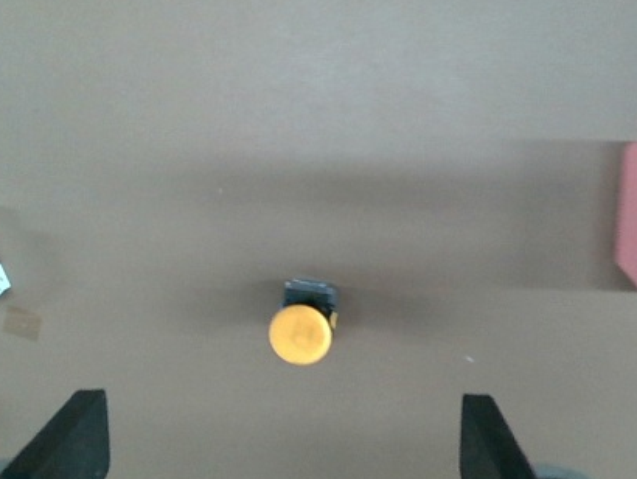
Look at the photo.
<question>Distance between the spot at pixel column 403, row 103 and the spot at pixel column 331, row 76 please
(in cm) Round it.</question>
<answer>6</answer>
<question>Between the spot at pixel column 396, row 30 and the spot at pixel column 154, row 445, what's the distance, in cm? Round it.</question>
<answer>38</answer>
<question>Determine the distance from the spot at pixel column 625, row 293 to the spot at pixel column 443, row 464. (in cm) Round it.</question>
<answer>19</answer>
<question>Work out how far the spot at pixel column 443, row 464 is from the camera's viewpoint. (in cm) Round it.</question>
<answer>49</answer>
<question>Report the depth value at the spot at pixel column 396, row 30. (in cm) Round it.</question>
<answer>42</answer>
